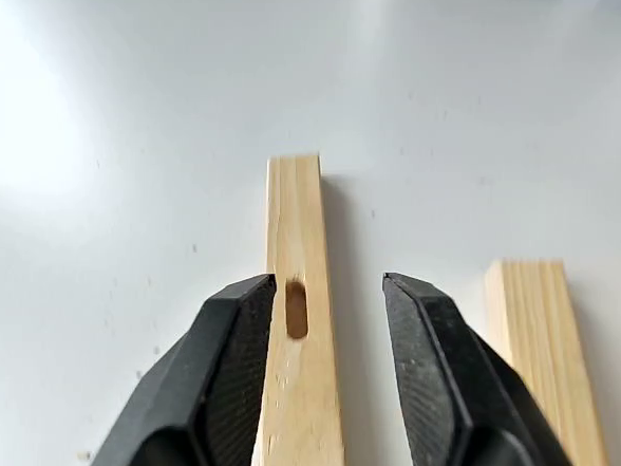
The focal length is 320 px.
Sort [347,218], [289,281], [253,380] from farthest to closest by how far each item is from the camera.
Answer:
1. [347,218]
2. [289,281]
3. [253,380]

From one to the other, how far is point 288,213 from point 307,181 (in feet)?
0.101

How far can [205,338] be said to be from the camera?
6.3cm

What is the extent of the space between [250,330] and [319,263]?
10.1 cm

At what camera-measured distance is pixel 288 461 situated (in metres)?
0.115

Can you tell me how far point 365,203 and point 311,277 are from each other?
93mm

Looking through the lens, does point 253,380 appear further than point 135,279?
No

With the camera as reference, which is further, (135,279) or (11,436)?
(135,279)

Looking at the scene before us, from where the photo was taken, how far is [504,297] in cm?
16.7

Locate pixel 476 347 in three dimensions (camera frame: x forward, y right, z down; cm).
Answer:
(6.0, 3.2, 2.2)

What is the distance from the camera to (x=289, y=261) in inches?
6.92

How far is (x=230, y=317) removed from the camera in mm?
68

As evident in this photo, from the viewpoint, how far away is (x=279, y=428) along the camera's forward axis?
0.400 ft

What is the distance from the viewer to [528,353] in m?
0.148

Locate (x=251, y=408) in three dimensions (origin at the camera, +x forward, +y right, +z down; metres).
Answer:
(0.073, -0.014, 0.041)

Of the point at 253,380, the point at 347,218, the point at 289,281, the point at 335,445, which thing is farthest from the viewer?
the point at 347,218

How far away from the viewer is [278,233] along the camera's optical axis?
18.9 centimetres

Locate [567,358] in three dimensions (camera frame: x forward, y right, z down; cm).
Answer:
(14.7, 12.5, 6.1)

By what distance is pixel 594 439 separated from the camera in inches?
4.90

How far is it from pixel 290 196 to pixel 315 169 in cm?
3.0

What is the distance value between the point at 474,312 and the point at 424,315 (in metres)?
0.140

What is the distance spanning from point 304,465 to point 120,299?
0.140 metres

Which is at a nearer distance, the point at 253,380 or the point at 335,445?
the point at 253,380
